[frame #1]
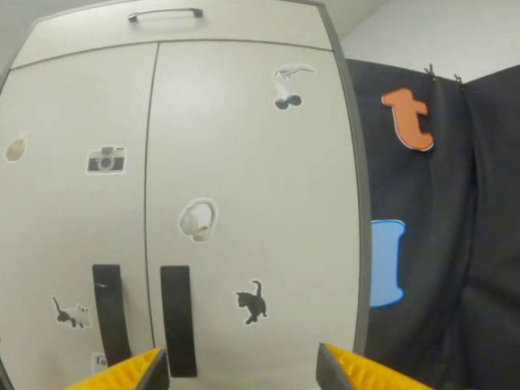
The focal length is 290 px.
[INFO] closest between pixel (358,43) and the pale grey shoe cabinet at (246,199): pale grey shoe cabinet at (246,199)
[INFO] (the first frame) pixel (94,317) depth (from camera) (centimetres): 26
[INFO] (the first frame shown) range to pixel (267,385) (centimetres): 29
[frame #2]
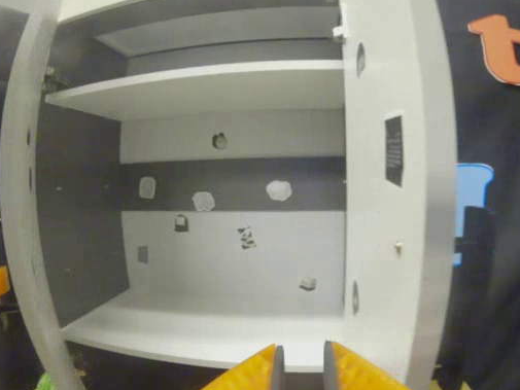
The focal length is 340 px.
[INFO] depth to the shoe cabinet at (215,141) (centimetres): 68
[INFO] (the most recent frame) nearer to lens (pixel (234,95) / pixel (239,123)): pixel (234,95)
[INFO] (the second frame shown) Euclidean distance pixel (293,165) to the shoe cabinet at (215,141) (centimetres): 17
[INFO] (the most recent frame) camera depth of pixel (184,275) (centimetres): 71
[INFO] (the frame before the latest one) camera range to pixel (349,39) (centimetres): 128
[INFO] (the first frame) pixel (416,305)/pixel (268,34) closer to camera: pixel (268,34)
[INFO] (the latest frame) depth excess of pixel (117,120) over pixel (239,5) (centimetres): 22
